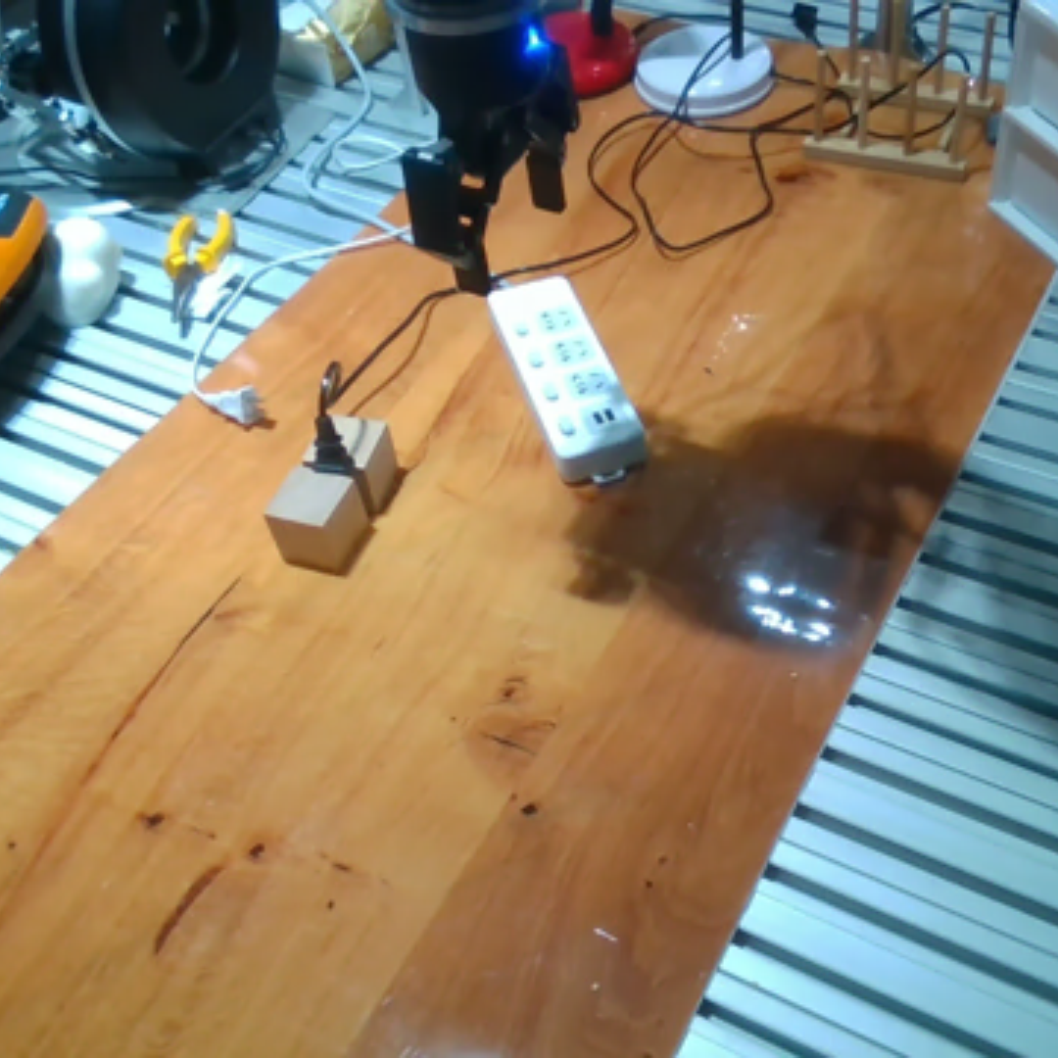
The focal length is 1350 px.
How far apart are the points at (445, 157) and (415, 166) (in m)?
0.02
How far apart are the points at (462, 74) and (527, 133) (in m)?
0.08
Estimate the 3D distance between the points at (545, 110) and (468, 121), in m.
0.11
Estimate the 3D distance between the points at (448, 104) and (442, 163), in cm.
3.4
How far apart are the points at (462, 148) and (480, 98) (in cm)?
3.1
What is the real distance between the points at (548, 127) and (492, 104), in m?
0.08
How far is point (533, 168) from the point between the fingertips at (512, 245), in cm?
5.1
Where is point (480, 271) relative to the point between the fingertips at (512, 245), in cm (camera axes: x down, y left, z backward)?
2.5, 1.3, 4.5
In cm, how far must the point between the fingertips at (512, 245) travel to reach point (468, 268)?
5.9
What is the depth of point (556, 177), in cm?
84.3
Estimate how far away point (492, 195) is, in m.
0.77
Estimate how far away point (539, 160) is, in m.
0.84
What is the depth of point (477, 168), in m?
0.76
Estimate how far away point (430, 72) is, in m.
0.72
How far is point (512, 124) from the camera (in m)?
0.78
